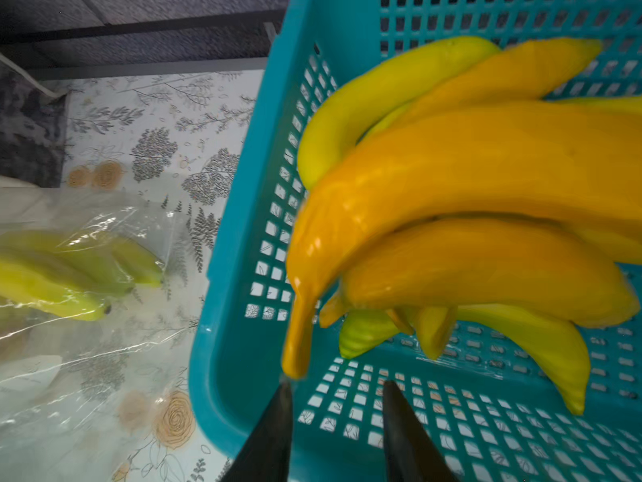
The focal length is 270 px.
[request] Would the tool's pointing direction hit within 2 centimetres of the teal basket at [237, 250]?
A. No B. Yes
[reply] A
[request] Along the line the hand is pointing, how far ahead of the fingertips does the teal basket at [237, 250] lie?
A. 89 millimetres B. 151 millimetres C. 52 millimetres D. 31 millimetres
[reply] C
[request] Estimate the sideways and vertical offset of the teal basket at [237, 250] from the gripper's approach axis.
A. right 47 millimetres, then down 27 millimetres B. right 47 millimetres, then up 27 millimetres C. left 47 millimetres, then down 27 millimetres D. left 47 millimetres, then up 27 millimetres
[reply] D
